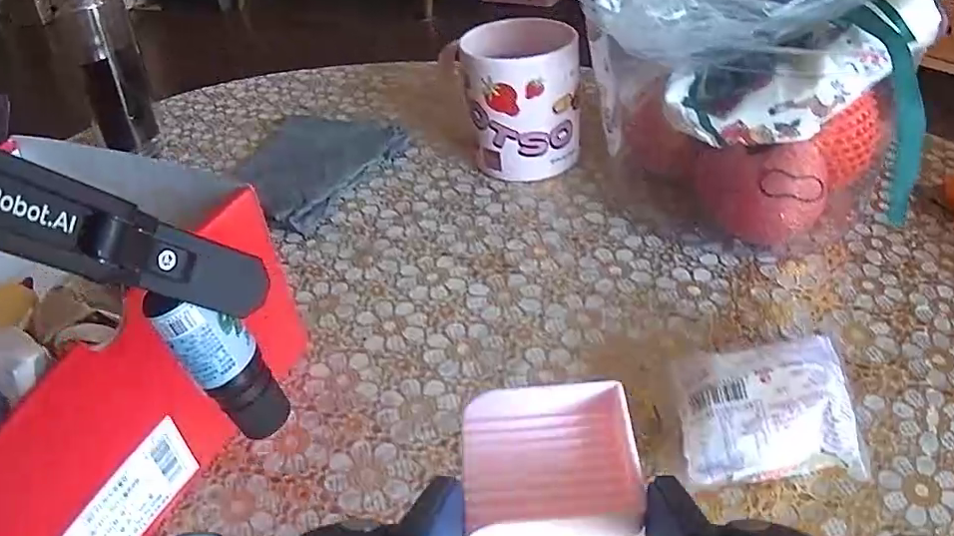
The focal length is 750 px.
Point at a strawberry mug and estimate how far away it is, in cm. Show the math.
Position in the image: (515, 68)
Endpoints: (466, 99), (578, 99)
Size in pixels = 578 − 466 = 112 px
Real size ≈ 7.5 cm
Depth = focal length × real size / size in pixels = 750 × 7.5 / 112 = 50.2 cm
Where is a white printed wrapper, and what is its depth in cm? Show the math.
Position in the image: (759, 414)
Endpoints: (682, 430), (852, 406)
Size in pixels = √((852 − 682)² + (430 − 406)²) = 172 px
Real size ≈ 7.6 cm
Depth = focal length × real size / size in pixels = 750 × 7.6 / 172 = 33.1 cm
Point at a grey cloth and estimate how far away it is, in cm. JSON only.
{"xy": [310, 158], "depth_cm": 54.2}
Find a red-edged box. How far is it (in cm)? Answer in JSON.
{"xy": [72, 486], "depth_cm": 26.2}
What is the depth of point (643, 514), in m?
0.146
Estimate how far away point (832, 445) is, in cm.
30.3
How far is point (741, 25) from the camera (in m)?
0.382
